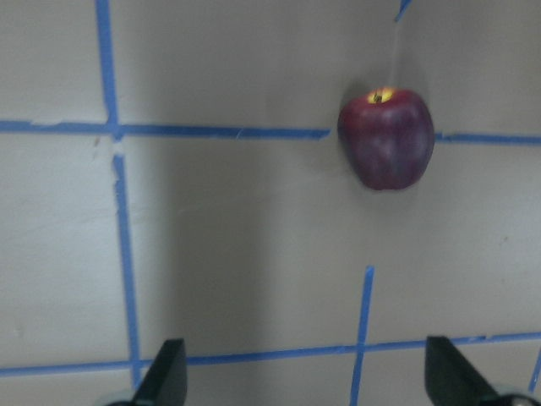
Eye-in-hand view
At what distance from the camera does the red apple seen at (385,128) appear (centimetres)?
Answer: 29.6
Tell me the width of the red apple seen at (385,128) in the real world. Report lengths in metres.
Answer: 0.069
